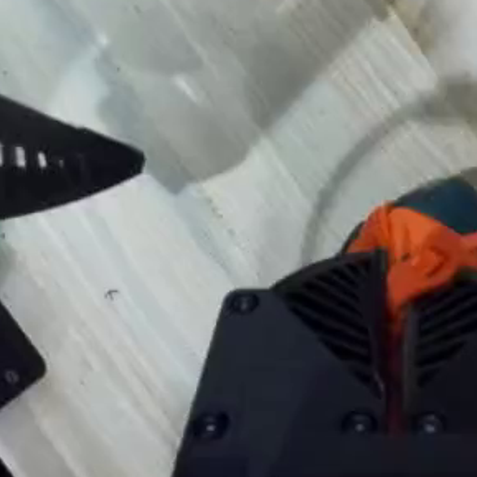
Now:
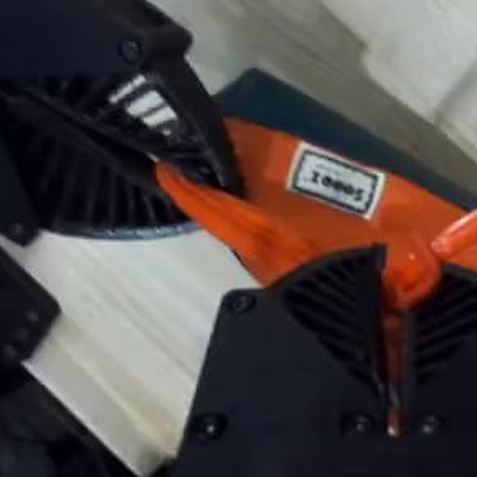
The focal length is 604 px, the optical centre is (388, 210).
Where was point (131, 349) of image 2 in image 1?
[125, 435]
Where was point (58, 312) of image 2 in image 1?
[42, 374]
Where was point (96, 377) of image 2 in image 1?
[69, 457]
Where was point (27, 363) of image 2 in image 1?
out of view
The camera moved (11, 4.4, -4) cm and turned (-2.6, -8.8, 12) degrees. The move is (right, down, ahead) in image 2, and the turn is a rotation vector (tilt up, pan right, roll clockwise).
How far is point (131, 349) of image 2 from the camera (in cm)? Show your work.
Same point in image 1: (125, 435)
Lens distortion: small
Corrected for the turn = (125, 435) rotated by (2.6, 8.8, -12) degrees = (277, 432)
Disparity in x = 277 - 131 = 146 px
Pixels from centre = 277 - 388 = -111 px
Depth = (focal length * move right - pixels from centre * move ahead) / disparity = (604 * 11 - (-111) * (-4)) / 146 = (6644 - 444) / 146 = 6200 / 146 = 42.5 cm
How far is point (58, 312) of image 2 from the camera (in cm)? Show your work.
Same point in image 1: (42, 374)
Lens distortion: small
Corrected for the turn = (42, 374) rotated by (2.6, 8.8, -12) degrees = (193, 389)
Disparity in x = 193 - 58 = 135 px
Pixels from centre = 193 - 388 = -195 px
Depth = (focal length * move right - pixels from centre * move ahead) / disparity = (604 * 11 - (-195) * (-4)) / 135 = (6644 - 780) / 135 = 5864 / 135 = 43.4 cm
